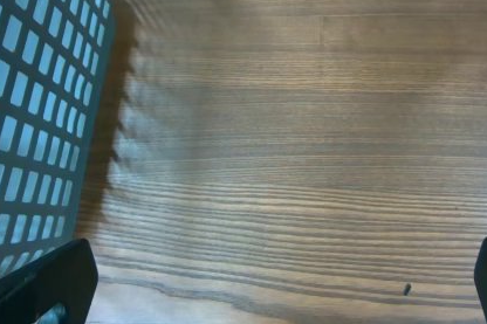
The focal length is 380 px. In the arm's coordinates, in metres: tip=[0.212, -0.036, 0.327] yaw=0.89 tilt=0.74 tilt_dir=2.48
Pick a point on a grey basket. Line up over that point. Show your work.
Grey basket: at (14, 23)
Spot straight below the gripper: (289, 241)
Error right in the image ≈ -0.208 m
Error up in the image ≈ 0.156 m
Image right, in the arm's axes = (cos(yaw), sin(yaw)) = (cos(0.89), sin(0.89)) = (0.629, 0.777)
Image up, in the arm's axes = (-sin(yaw), cos(yaw)) = (-0.777, 0.629)
Move = error right × image right + error up × image up = -0.208 × (0.629, 0.777) + 0.156 × (-0.777, 0.629) = (-0.252, -0.063) m
Target = tip + move = (0.212, -0.036) + (-0.252, -0.063) = (-0.040, -0.099) m
Length of the move = √((-0.252)² + (-0.063)²) = 0.260 m
Lined up to begin with (within 0.02 m)? 0.260 ≥ 0.02, so no
